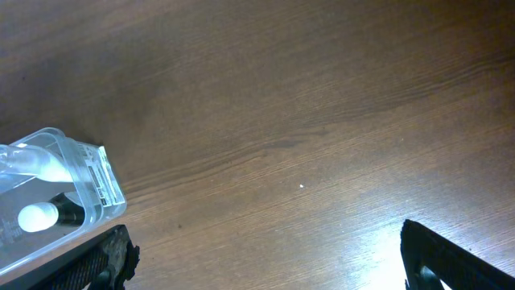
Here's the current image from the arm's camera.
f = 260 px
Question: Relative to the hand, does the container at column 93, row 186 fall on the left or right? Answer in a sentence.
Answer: To center on the container at column 93, row 186, the arm must translate left.

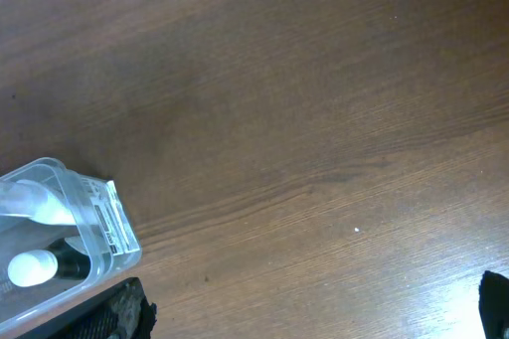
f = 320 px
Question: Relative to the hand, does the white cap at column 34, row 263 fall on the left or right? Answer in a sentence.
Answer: To center on the white cap at column 34, row 263, the arm must translate left.

